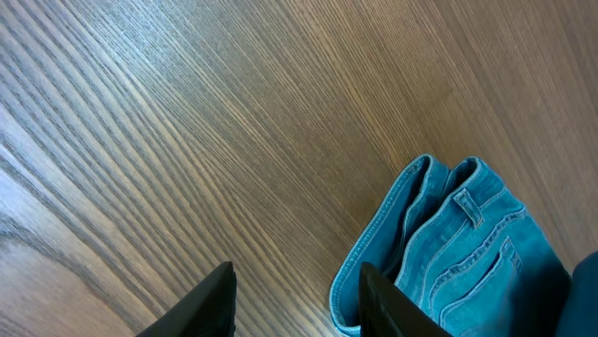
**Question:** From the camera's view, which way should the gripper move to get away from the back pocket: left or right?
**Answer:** Left.

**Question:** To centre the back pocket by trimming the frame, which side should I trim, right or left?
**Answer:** Left.

